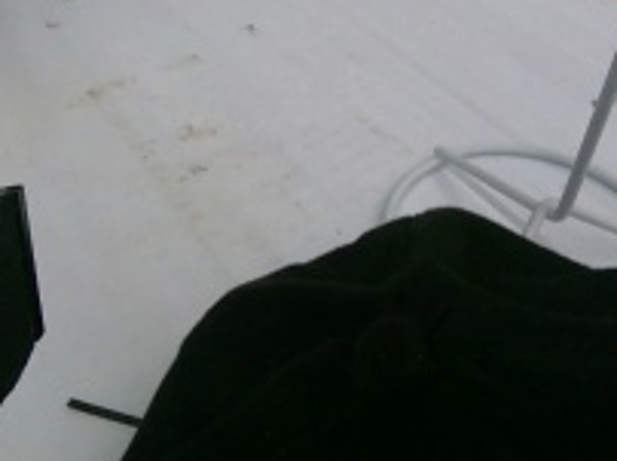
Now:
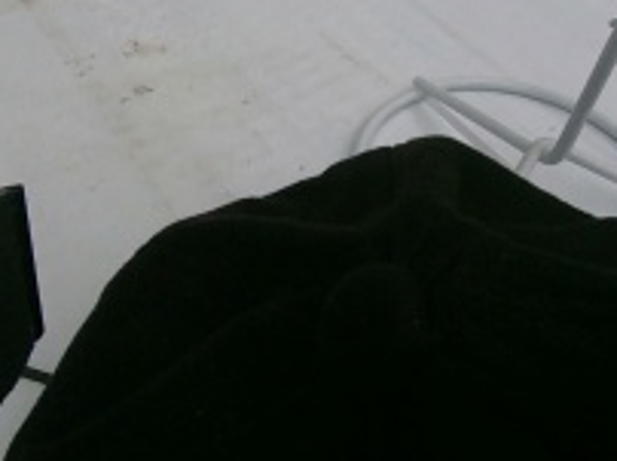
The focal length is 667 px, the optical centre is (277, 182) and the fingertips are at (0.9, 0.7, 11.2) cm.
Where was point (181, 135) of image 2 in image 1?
[233, 208]
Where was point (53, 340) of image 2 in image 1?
[141, 387]
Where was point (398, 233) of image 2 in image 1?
[410, 291]
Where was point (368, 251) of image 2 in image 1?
[388, 306]
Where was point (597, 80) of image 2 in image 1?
[592, 135]
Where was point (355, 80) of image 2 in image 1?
[383, 152]
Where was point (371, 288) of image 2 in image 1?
[392, 336]
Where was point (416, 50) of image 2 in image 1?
[436, 121]
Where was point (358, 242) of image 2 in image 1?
[382, 301]
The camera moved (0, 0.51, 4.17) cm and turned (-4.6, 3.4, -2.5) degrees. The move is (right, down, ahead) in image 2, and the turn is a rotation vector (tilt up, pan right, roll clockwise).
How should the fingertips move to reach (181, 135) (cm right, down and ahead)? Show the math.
In image 1: (233, 208)
Lens distortion: small
Without the rotation = (233, 208) rotated by (4.6, -3.4, 2.5) degrees = (193, 152)
Shift in y = 152 - 135 = 17 px
Pixels from centre = 152 - 182 = -30 px
Depth = (focal length * move down - pixels from centre * move ahead) / shift = (667 * 0.51 - (-30) * 4.17) / 17 = (340.17 - (-125.1)) / 17 = 465.27 / 17 = 27.4 cm
Right of the camera = (x - centre x) * depth / focal length = (181 - 277) * 27.4 / 667 = -3.9 cm
Down from the camera = (y - centre y) * depth / focal length = (135 - 182) * 27.4 / 667 = -1.9 cm
Offset = (right, down, depth) - fingertips = (-3.9, -1.9, 27.4) - (0.9, 0.7, 11.2) = (-4.8, -2.6, 16.2) cm
Would the fingertips close on that exact spot? no
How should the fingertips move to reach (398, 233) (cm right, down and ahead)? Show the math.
In image 1: (410, 291)
Lens distortion: small
Without the rotation = (410, 291) rotated by (4.6, -3.4, 2.5) degrees = (365, 241)
Shift in x = 365 - 398 = -33 px
Pixels from centre = 365 - 277 = 88 px
Depth = (focal length * move right - pixels from centre * move ahead) / shift = (667 * 0 - 88 * 4.17) / (-33) = (0 - 366.96) / (-33) = -366.96 / (-33) = 11.1 cm
Right of the camera = (x - centre x) * depth / focal length = (398 - 277) * 11.1 / 667 = 2.0 cm
Down from the camera = (y - centre y) * depth / focal length = (233 - 182) * 11.1 / 667 = 0.8 cm
Offset = (right, down, depth) - fingertips = (2.0, 0.8, 11.1) - (0.9, 0.7, 11.2) = (1.1, 0.1, -0.1) cm
Would the fingertips close on that exact spot? yes
